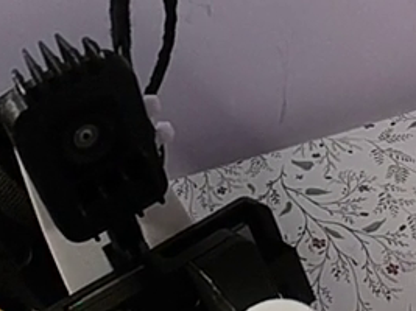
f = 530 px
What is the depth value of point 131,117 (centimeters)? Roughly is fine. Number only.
14

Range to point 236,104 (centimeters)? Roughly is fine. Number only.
76

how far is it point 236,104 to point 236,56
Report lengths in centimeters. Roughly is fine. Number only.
7

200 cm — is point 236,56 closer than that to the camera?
Yes.

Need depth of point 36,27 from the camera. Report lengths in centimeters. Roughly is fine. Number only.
64

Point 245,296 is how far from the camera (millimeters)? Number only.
152

